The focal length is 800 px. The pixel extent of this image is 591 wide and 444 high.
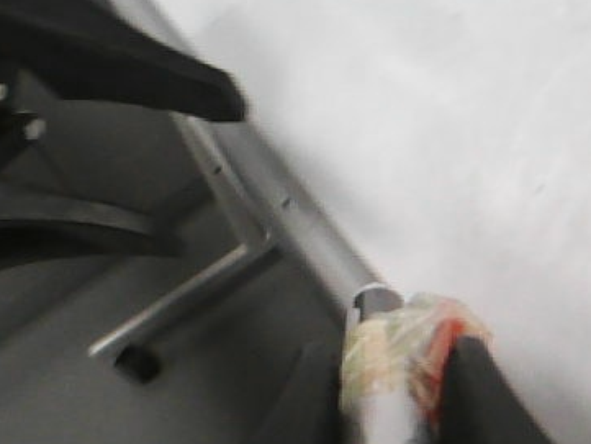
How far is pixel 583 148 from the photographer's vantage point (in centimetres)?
23.4

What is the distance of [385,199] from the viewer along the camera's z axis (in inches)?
11.83

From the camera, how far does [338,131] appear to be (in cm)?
32.0

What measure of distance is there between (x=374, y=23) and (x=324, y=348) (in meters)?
0.21

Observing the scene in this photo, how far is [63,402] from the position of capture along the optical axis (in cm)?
146.1

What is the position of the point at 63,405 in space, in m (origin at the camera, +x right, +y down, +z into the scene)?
(-0.395, 0.313, 1.459)

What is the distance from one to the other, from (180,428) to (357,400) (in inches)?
51.77

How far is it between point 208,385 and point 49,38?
122.1 centimetres

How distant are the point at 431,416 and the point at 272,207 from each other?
26.3 centimetres

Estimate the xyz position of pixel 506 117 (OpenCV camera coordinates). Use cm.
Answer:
(6.9, -3.4, 25.5)

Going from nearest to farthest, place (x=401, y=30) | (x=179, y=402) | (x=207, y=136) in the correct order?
(x=401, y=30) < (x=207, y=136) < (x=179, y=402)

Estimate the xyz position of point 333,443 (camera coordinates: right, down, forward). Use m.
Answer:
(0.004, 0.024, 0.089)

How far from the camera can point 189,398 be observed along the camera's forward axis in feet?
4.53

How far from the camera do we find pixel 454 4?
0.884ft

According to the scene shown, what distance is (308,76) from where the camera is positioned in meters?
0.33

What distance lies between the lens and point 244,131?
374 mm

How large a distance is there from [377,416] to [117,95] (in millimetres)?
146

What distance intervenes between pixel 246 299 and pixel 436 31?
116.8cm

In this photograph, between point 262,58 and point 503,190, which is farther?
point 262,58

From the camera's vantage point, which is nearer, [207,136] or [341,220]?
[341,220]

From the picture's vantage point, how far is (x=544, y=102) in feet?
0.80

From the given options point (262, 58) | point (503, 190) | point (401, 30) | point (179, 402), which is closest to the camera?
point (503, 190)

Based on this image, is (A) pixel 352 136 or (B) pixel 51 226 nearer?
(B) pixel 51 226
